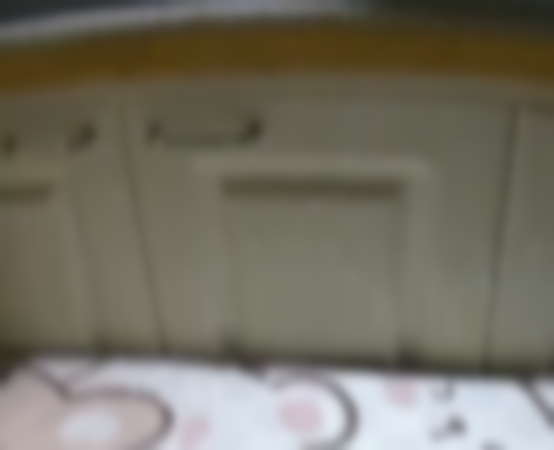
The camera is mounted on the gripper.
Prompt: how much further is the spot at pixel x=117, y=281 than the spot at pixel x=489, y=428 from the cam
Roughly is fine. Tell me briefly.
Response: Depth difference is 12 cm.

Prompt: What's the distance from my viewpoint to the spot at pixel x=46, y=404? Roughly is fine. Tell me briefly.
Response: 65 cm or so.

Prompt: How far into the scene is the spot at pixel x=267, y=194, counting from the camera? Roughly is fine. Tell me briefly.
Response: It's about 59 cm away.

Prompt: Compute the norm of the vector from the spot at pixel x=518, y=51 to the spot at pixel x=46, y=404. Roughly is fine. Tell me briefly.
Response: Estimated: 57 cm.

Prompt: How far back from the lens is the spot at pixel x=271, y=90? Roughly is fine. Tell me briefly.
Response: That's 53 cm.

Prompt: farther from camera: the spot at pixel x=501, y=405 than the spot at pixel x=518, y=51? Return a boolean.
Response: true

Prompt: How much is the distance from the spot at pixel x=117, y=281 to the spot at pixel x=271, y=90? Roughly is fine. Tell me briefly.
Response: Approximately 27 cm.

